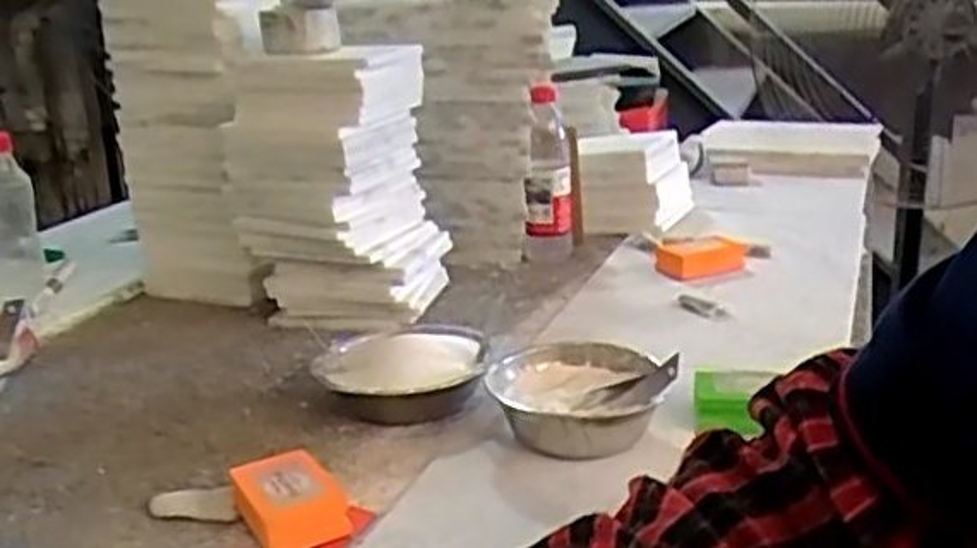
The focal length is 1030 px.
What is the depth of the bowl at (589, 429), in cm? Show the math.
Edges: (486, 388), (667, 390)
True size ≈ 14.7 cm
Size in pixels = sqrt((667 - 486)^2 + (390 - 388)^2) = 181 px
Distance = focal length * true size / size in pixels = 1030 * 14.7 / 181 = 83.7 cm
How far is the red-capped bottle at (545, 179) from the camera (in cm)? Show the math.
Edges: (545, 82), (551, 255)
True size ≈ 22.2 cm
Size in pixels = sqrt((551 - 545)^2 + (255 - 82)^2) = 173 px
Distance = focal length * true size / size in pixels = 1030 * 22.2 / 173 = 132.2 cm
